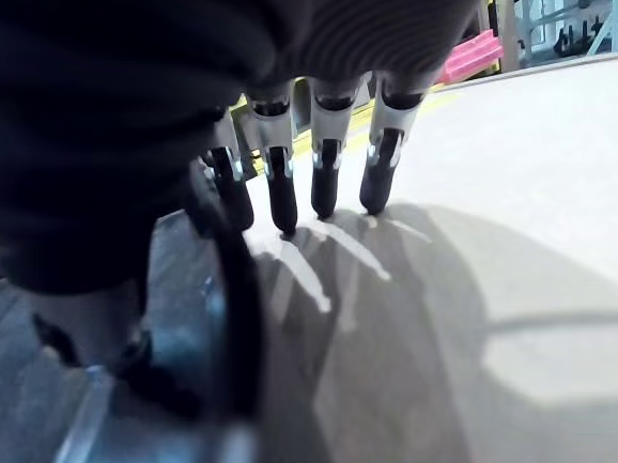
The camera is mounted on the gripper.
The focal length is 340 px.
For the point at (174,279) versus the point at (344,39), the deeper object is the point at (174,279).
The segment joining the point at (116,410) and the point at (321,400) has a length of 2.3 in.
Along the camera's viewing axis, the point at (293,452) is 2.3 in out.
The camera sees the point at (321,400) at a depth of 2.6 in.
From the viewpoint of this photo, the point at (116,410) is 3.3 in away.
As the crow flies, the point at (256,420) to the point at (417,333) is 1.5 in.
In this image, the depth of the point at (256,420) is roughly 2.7 in.
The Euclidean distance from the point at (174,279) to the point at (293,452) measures 4.0 in.
